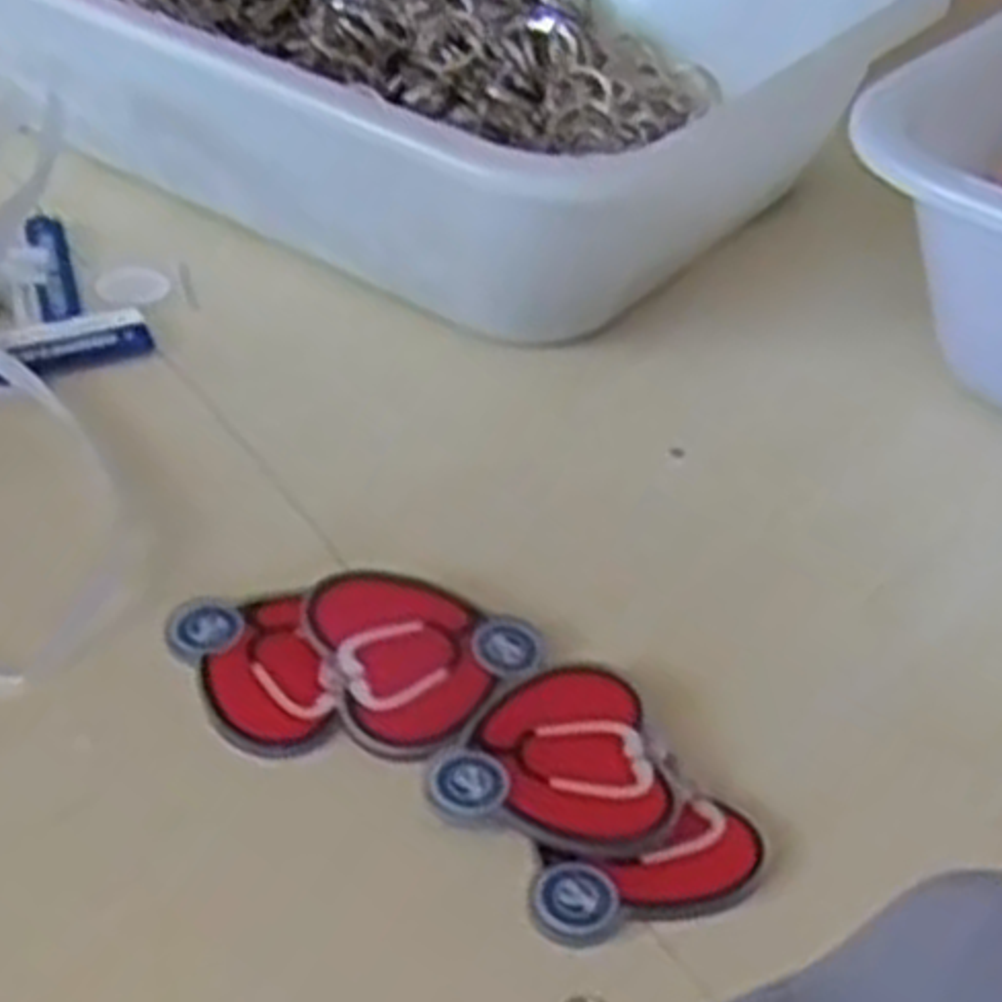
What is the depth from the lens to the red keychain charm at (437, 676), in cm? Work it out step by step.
Opposite edges: (311, 643), (541, 643)
Actual size across the view ≈ 5.3 cm
Apparent size = 541 - 311 = 230 px
Focal length ≈ 1630 px
Distance = focal length * actual size / apparent size = 1630 * 5.3 / 230 = 37.6 cm
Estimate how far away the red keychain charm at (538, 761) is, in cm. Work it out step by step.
Opposite edges: (428, 781), (674, 781)
Actual size across the view ≈ 5.4 cm
Apparent size = 674 - 428 = 246 px
Distance = focal length * actual size / apparent size = 1630 * 5.4 / 246 = 35.8 cm
